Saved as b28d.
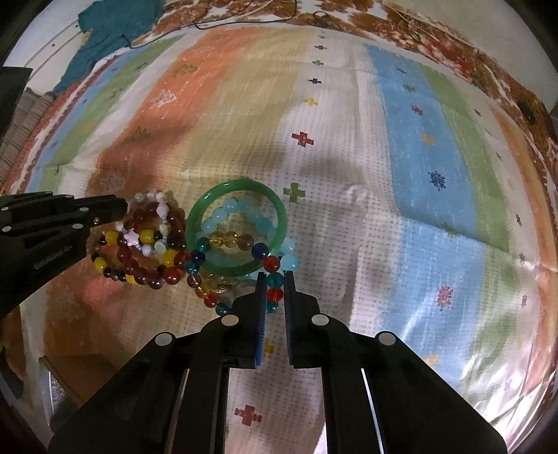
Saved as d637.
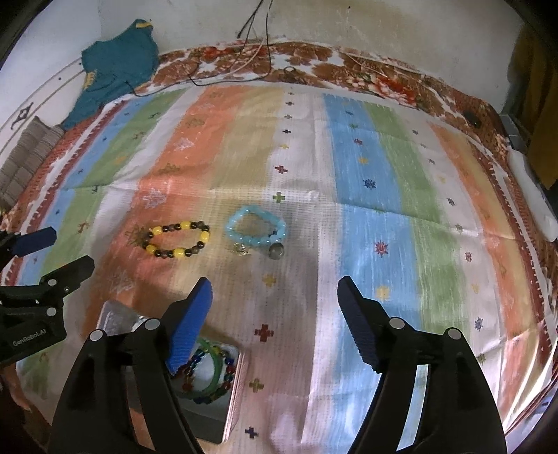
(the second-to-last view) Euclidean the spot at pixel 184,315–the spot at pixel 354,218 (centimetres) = 14.1
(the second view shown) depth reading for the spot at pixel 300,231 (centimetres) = 26.2
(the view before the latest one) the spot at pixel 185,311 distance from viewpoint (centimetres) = 13.5
